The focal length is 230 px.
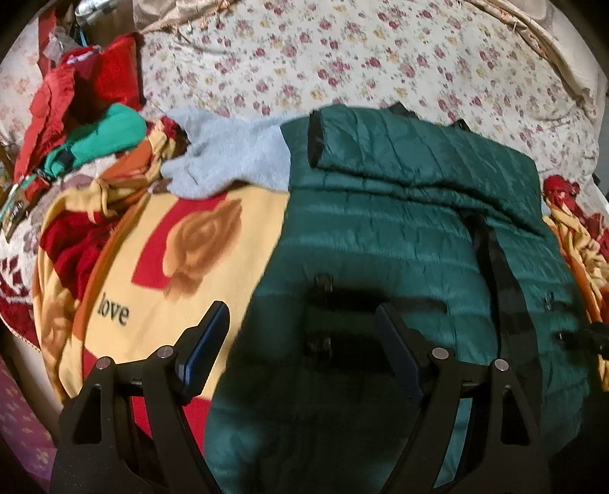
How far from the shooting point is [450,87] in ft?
1.09

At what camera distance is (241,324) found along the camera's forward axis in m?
0.16

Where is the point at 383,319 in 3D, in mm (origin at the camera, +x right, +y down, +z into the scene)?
(37, 32, 98)

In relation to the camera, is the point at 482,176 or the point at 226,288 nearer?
the point at 226,288

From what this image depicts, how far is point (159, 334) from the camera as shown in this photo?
16.8 centimetres

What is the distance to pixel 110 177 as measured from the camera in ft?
0.91

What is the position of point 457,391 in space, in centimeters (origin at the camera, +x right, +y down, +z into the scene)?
(4.7, 4.4, 5.0)

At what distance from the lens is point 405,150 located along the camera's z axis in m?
0.25

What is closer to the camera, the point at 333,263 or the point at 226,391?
the point at 226,391

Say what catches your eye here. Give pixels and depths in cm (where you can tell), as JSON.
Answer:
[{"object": "floral sheet", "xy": [343, 57], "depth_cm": 35.1}, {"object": "dark green quilted puffer jacket", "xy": [400, 236], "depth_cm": 20.5}, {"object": "grey sweater", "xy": [228, 160]}]

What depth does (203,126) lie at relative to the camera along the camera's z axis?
374mm

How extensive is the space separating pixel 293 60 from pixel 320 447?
584 millimetres

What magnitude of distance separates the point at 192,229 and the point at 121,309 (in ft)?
0.41

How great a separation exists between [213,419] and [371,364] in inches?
4.20

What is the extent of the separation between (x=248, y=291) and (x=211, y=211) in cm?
14.4

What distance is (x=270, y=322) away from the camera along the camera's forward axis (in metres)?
0.15

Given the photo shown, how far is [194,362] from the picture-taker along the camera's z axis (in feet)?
0.23
